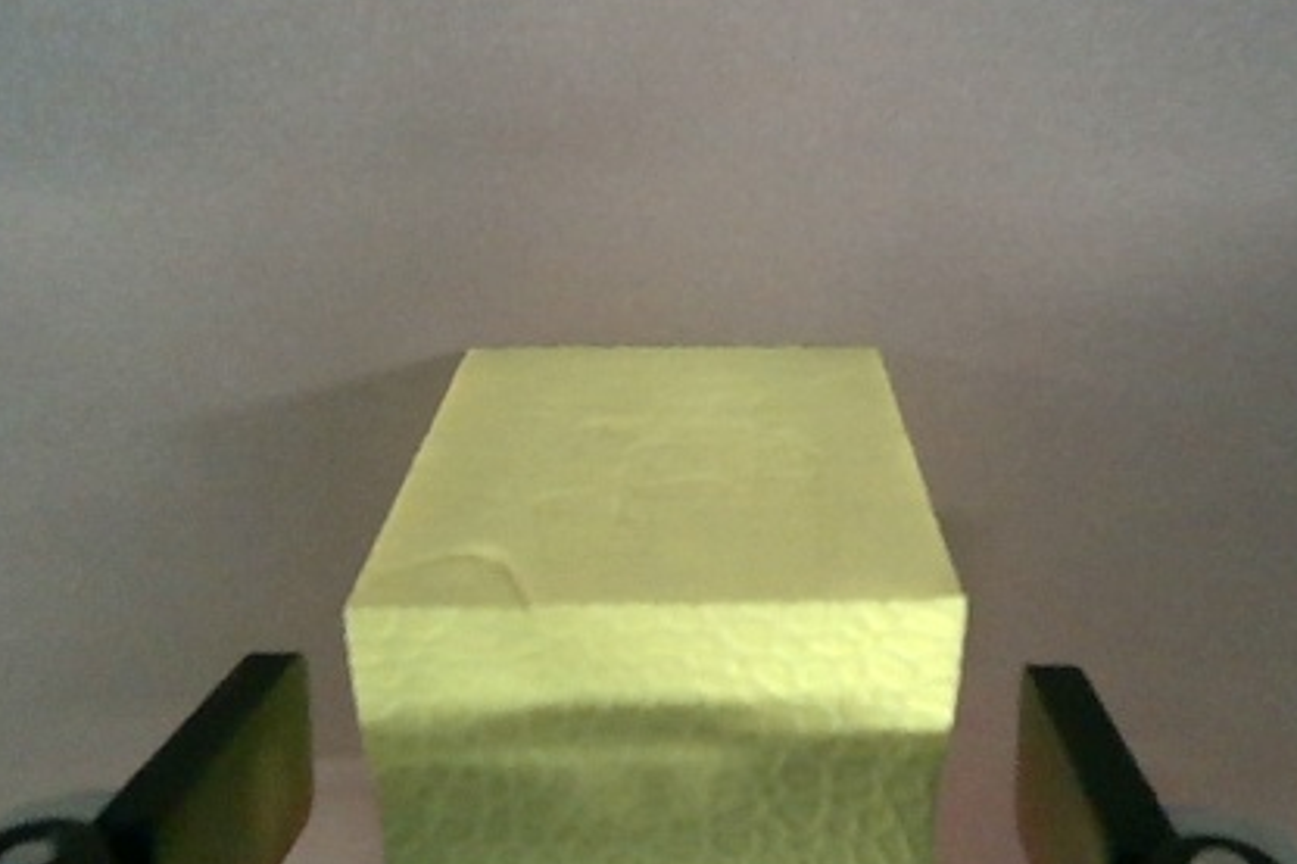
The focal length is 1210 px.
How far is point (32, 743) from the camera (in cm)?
19.3
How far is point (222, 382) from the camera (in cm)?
17.3
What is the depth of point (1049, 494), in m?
0.182
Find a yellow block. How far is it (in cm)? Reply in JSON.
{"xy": [656, 697], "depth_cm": 11.8}
